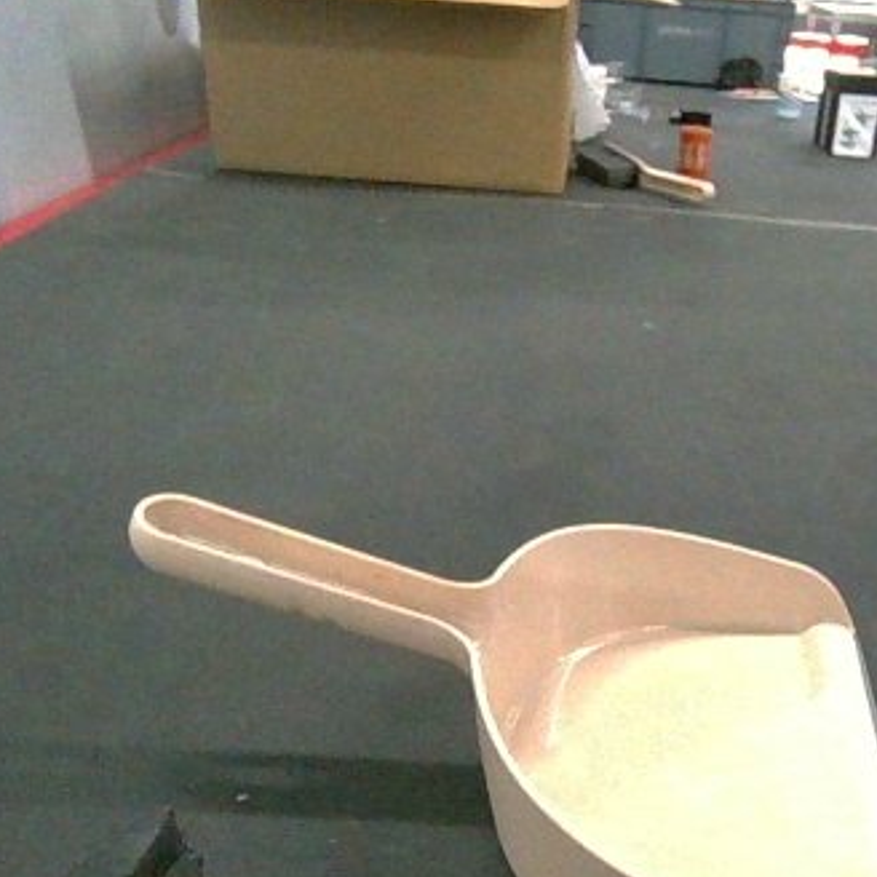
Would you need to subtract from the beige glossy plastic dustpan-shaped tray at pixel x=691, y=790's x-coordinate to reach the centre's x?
yes
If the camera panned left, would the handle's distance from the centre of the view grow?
no
